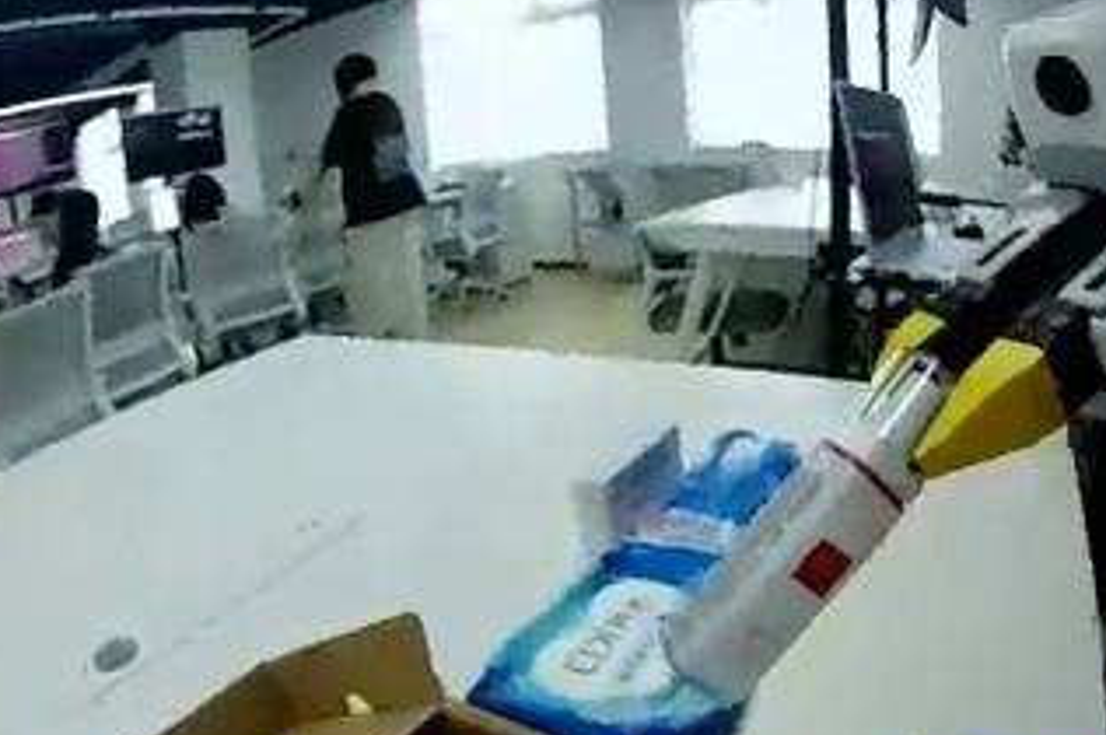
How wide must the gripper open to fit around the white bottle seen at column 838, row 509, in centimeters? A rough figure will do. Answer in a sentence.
From the image, the width of the white bottle seen at column 838, row 509 is estimated at 3 centimeters.
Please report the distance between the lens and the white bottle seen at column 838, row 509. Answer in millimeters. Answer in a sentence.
From the viewpoint of this photo, the white bottle seen at column 838, row 509 is 201 millimeters away.
